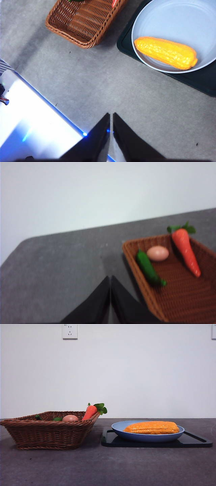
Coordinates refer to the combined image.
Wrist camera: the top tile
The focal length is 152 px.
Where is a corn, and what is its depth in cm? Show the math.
Pixel: (166, 52)
Edges: (134, 42), (197, 61)
Size in the image = sqrt((197 - 134)**2 + (61 - 42)**2) = 66 px
True size ~ 13.7 cm
Distance = focal length * true size / size in the image = 152 * 13.7 / 66 = 31.6 cm
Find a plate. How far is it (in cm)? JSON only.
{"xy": [152, 20], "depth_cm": 38.2}
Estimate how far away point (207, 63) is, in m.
0.294
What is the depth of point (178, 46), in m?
0.306
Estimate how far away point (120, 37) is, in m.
0.403
